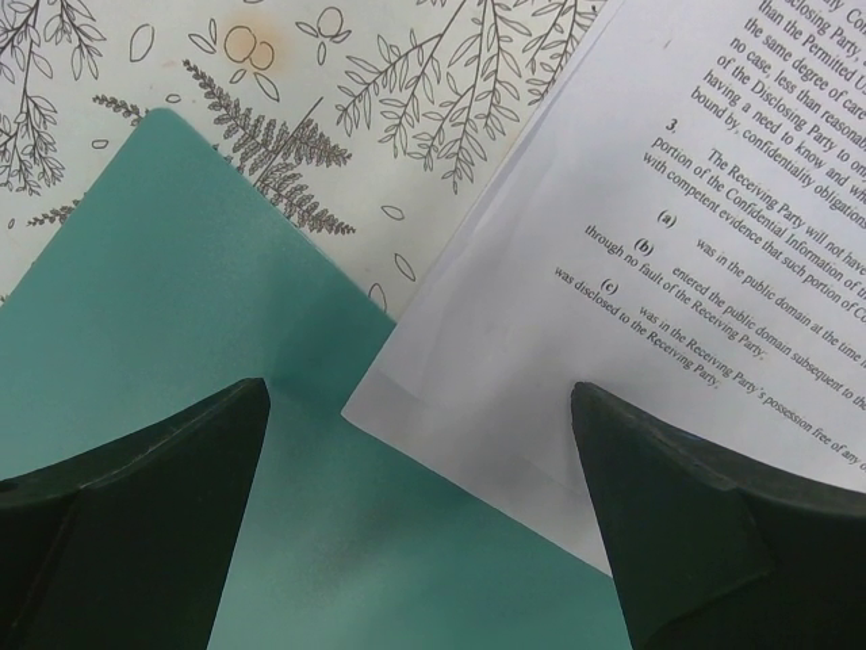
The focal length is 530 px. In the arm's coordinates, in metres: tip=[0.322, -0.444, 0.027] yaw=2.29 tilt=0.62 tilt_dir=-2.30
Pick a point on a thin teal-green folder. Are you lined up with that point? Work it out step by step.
Thin teal-green folder: pixel (176, 290)
Where the gripper would land if lowered straight down: (419, 385)
Gap right in the image ≈ -0.072 m
Gap up in the image ≈ 0.027 m
Image right, in the arm's axes = (cos(yaw), sin(yaw)) = (cos(2.29), sin(2.29)) = (-0.659, 0.752)
Image up, in the arm's axes = (-sin(yaw), cos(yaw)) = (-0.752, -0.659)
Move = gap right × image right + gap up × image up = -0.072 × (-0.659, 0.752) + 0.027 × (-0.752, -0.659) = (0.027, -0.072) m
Goal = tip + move = (0.322, -0.444) + (0.027, -0.072) = (0.349, -0.516) m
Distance to move = √(0.027² + (-0.072)²) = 0.077 m
Lined up (within 0.02 m)? 0.077 ≥ 0.02, so no
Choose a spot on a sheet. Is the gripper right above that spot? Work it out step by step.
Sheet: pixel (666, 253)
Where the gripper would land if lowered straight down: (419, 385)
Gap right in the image ≈ 0.065 m
Gap up in the image ≈ 0.040 m
Image right, in the arm's axes = (cos(yaw), sin(yaw)) = (cos(2.29), sin(2.29)) = (-0.659, 0.752)
Image up, in the arm's axes = (-sin(yaw), cos(yaw)) = (-0.752, -0.659)
Move = gap right × image right + gap up × image up = 0.065 × (-0.659, 0.752) + 0.040 × (-0.752, -0.659) = (-0.073, 0.023) m
Goal = tip + move = (0.322, -0.444) + (-0.073, 0.023) = (0.249, -0.421) m
Distance to move = √((-0.073)² + 0.023²) = 0.077 m
Lined up (within 0.02 m)? 0.077 ≥ 0.02, so no
